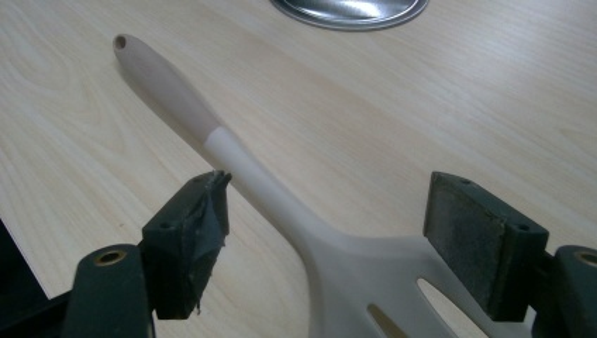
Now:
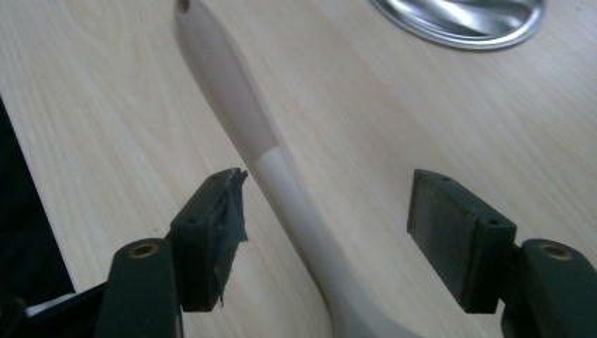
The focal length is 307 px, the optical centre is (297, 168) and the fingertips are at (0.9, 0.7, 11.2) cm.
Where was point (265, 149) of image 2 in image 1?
[209, 131]
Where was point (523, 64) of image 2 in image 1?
[433, 34]
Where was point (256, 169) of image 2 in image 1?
[206, 151]
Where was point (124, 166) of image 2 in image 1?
[85, 180]
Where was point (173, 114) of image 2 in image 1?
[126, 129]
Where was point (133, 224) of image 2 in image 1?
[99, 226]
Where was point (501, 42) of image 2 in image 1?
[402, 18]
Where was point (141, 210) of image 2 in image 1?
[105, 211]
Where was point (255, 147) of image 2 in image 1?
[204, 136]
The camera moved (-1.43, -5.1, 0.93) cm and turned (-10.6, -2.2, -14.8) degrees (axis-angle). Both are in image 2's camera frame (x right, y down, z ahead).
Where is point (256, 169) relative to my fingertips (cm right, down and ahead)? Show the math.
Match in image 1: (206, 151)
Lens distortion: small
Without the rotation = (206, 151) rotated by (10.6, 2.2, 14.8) degrees = (231, 72)
Parallax in y = 72 - 169 = -97 px
Pixels from centre = 72 - 168 = -96 px
Depth = (focal length * move down - pixels from centre * move ahead) / parallax = (307 * (-5.1) - (-96) * 0.93) / (-97) = (-1565.7 - (-89.28)) / (-97) = -1476.42 / (-97) = 15.2 cm
Right of the camera = (x - centre x) * depth / focal length = (256 - 297) * 15.2 / 307 = -2.0 cm
Down from the camera = (y - centre y) * depth / focal length = (169 - 168) * 15.2 / 307 = 0.0 cm
From the fingertips = (right, down, depth) - fingertips = (-2.0, 0.0, 15.2) - (0.9, 0.7, 11.2) = (-2.9, -0.7, 4.0) cm
Between the fingers? no
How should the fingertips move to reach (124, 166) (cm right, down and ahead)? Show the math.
Match in image 1: (85, 180)
Lens distortion: small
Without the rotation = (85, 180) rotated by (10.6, 2.2, 14.8) degrees = (108, 70)
Parallax in y = 70 - 166 = -96 px
Pixels from centre = 70 - 168 = -98 px
Depth = (focal length * move down - pixels from centre * move ahead) / parallax = (307 * (-5.1) - (-98) * 0.93) / (-96) = (-1565.7 - (-91.14)) / (-96) = -1474.56 / (-96) = 15.4 cm
Right of the camera = (x - centre x) * depth / focal length = (124 - 297) * 15.4 / 307 = -8.7 cm
Down from the camera = (y - centre y) * depth / focal length = (166 - 168) * 15.4 / 307 = -0.1 cm
From the fingertips = (right, down, depth) - fingertips = (-8.7, -0.1, 15.4) - (0.9, 0.7, 11.2) = (-9.6, -0.8, 4.2) cm
Between the fingers? no
